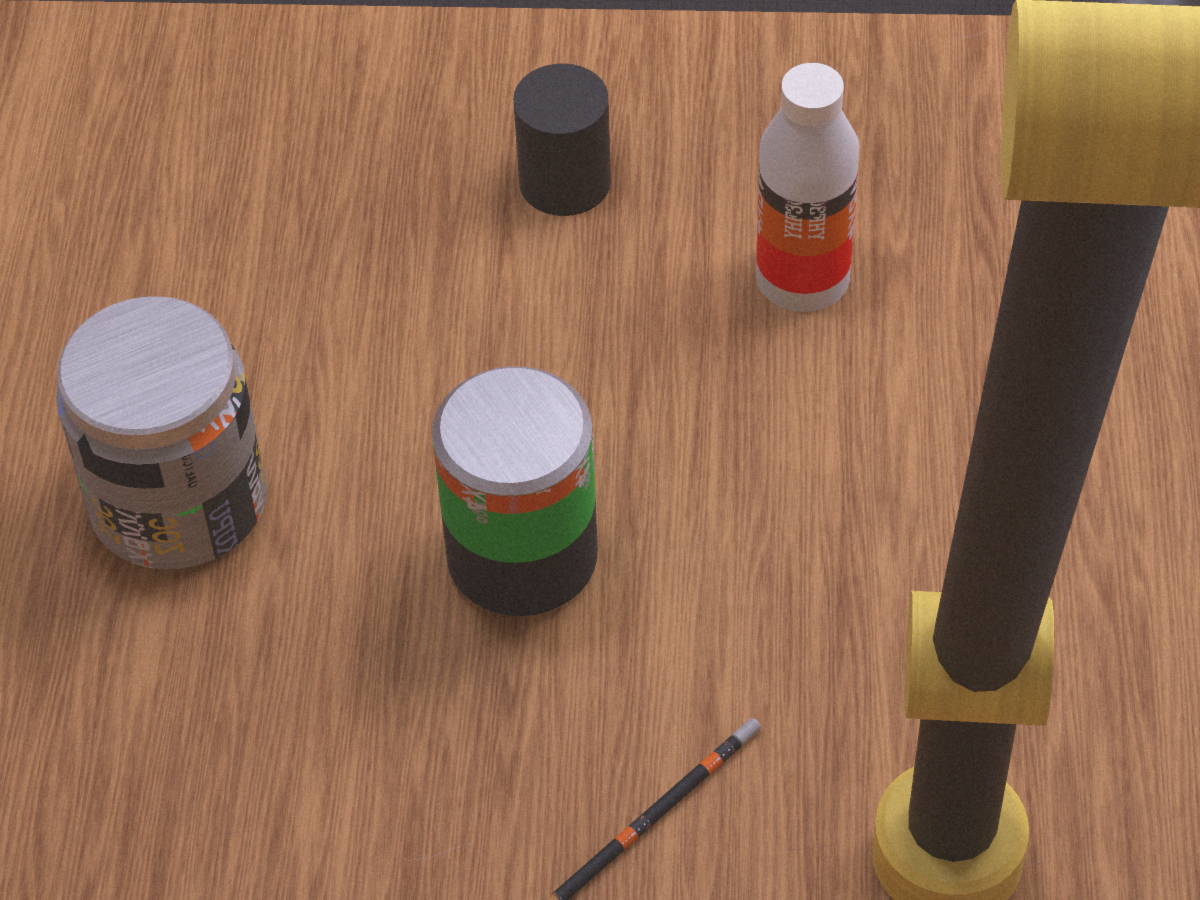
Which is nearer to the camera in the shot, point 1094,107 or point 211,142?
point 1094,107

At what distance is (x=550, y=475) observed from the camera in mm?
1315

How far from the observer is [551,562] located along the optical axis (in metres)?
1.364

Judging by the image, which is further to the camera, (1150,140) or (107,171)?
(107,171)

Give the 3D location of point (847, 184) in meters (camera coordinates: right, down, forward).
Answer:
(0.123, -0.132, 1.439)

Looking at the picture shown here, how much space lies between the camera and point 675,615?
1398 mm

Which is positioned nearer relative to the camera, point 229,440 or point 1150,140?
point 1150,140

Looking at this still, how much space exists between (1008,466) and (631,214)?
0.634m

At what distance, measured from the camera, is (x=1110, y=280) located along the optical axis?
0.803 m

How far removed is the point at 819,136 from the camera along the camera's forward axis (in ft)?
4.634

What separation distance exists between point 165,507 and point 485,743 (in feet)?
0.619

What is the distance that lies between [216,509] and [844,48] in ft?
1.536

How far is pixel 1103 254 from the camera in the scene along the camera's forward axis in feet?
2.585

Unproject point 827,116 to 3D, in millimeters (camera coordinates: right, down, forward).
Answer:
(110, -162, 1403)

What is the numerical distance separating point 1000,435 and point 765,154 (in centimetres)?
53.1

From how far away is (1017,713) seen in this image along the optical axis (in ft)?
3.809

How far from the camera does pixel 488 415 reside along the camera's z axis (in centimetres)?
133.5

